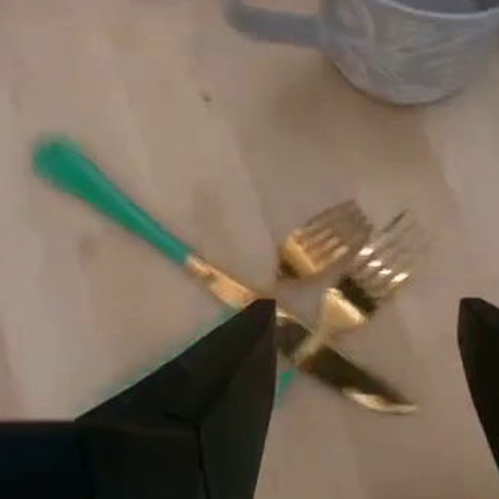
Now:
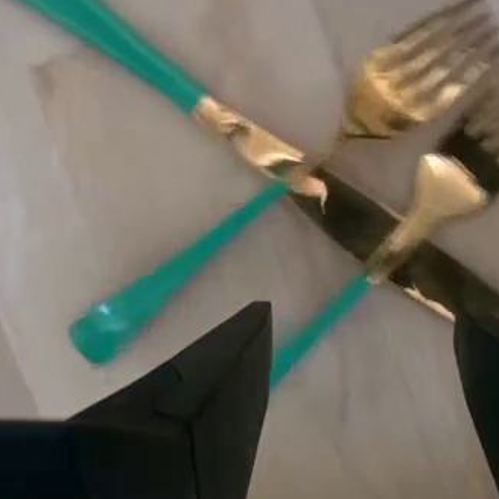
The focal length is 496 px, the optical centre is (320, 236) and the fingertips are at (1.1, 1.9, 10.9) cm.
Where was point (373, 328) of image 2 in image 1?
[297, 406]
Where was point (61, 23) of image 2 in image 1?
[104, 213]
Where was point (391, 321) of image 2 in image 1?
[310, 401]
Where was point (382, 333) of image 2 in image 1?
[302, 411]
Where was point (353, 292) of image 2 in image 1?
[283, 380]
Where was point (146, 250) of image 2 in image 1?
[139, 354]
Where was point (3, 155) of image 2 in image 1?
[49, 292]
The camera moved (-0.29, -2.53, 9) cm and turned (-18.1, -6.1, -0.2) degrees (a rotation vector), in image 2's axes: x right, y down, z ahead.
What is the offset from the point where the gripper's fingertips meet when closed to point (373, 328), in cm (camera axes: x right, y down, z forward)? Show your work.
Same point in image 1: (297, 406)
Lens distortion: small
Without the rotation = (297, 406) rotated by (18.1, 6.1, 0.2) degrees = (350, 243)
Parallax in y = 243 - 328 = -85 px
Pixels from centre = 243 - 236 = 7 px
Depth = (focal length * move down - pixels from centre * move ahead) / parallax = (496 * (-2.53) - 7 * 9) / (-85) = (-1254.88 - 63) / (-85) = -1317.88 / (-85) = 15.5 cm
Right of the camera = (x - centre x) * depth / focal length = (373 - 320) * 15.5 / 496 = 1.7 cm
Down from the camera = (y - centre y) * depth / focal length = (328 - 236) * 15.5 / 496 = 2.9 cm
Offset = (right, down, depth) - fingertips = (1.7, 2.9, 15.5) - (1.1, 1.9, 10.9) = (0.6, 1.0, 4.6) cm
Between the fingers? no
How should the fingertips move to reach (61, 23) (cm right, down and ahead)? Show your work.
Same point in image 1: (104, 213)
Lens distortion: small
Without the rotation = (104, 213) rotated by (18.1, 6.1, 0.2) degrees = (153, 52)
Parallax in x = 153 - 61 = 92 px
Pixels from centre = 153 - 320 = -167 px
Depth = (focal length * move right - pixels from centre * move ahead) / parallax = (496 * (-0.29) - (-167) * 9) / 92 = (-143.84 - (-1503)) / 92 = 1359.16 / 92 = 14.8 cm
Right of the camera = (x - centre x) * depth / focal length = (61 - 320) * 14.8 / 496 = -7.7 cm
Down from the camera = (y - centre y) * depth / focal length = (23 - 236) * 14.8 / 496 = -6.4 cm
Offset = (right, down, depth) - fingertips = (-7.7, -6.4, 14.8) - (1.1, 1.9, 10.9) = (-8.8, -8.3, 3.9) cm
Between the fingers? no
